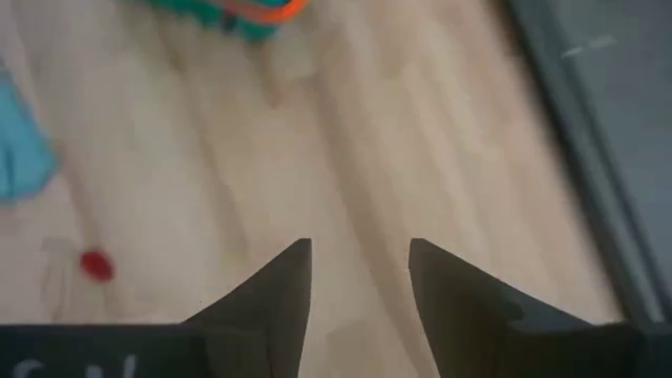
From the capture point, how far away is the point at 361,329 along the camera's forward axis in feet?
1.163

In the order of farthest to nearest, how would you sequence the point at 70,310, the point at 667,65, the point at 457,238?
the point at 667,65 > the point at 457,238 > the point at 70,310

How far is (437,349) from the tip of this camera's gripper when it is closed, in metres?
0.035

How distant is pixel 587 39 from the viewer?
436 mm

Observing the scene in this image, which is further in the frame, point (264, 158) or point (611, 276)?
point (611, 276)

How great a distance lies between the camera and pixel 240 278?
339 mm

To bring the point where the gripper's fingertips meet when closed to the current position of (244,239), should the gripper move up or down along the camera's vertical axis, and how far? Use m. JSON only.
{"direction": "down", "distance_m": 0.031}

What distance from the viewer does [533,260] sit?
1.313 ft

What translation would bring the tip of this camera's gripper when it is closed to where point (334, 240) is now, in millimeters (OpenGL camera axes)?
(-10, -35, -250)

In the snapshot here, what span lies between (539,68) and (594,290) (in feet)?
0.919

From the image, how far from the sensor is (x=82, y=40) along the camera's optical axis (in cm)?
33.9

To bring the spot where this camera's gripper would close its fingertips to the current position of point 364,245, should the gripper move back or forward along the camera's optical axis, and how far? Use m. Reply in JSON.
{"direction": "forward", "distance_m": 0.255}

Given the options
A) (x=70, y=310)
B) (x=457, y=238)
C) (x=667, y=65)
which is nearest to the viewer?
(x=70, y=310)

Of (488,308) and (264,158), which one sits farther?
(264,158)

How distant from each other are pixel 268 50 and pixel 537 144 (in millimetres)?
341

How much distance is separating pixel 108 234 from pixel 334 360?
10.03 inches

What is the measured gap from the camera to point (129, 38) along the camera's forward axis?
0.347 metres

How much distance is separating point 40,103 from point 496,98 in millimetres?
492

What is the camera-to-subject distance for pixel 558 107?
41.2 cm

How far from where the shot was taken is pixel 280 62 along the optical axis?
371mm

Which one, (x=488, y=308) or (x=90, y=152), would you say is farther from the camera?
(x=90, y=152)

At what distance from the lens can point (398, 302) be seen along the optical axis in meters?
0.364

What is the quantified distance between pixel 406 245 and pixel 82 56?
387 mm

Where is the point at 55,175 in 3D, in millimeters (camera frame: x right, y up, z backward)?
(-266, 14, -321)

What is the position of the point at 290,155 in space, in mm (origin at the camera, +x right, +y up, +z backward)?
(-46, 37, -361)

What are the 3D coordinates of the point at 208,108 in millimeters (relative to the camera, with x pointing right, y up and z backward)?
(-130, 85, -352)

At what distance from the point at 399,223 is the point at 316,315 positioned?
0.131 metres
